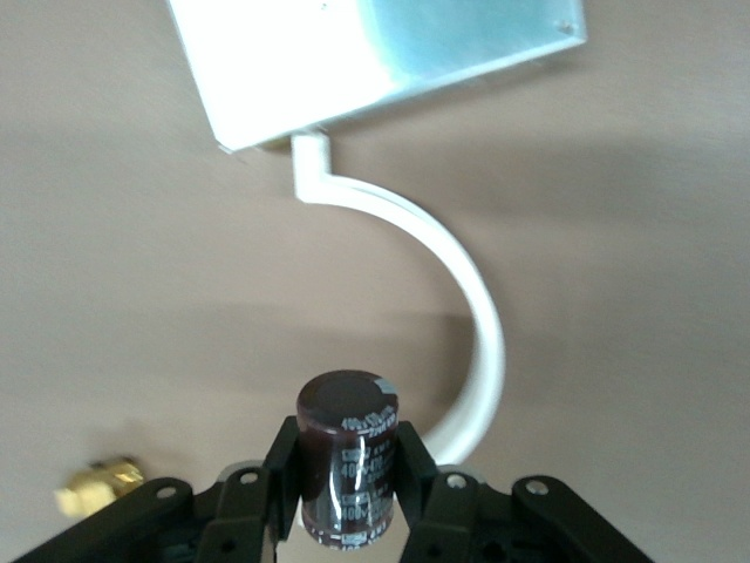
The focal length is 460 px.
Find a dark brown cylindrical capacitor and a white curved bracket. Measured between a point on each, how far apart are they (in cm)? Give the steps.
Dark brown cylindrical capacitor: at (348, 459), depth ~ 12.4 cm
White curved bracket: at (484, 313), depth ~ 19.2 cm
Difference across the image ~ 6.4 cm
Depth difference = 19.2 - 12.4 = 6.8 cm
Total distance = sqrt(difference across the image**2 + depth difference**2) = sqrt(6.4**2 + 6.8**2) = 9.3 cm
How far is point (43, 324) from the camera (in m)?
0.24
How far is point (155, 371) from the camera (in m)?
0.24
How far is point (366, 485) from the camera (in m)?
0.13
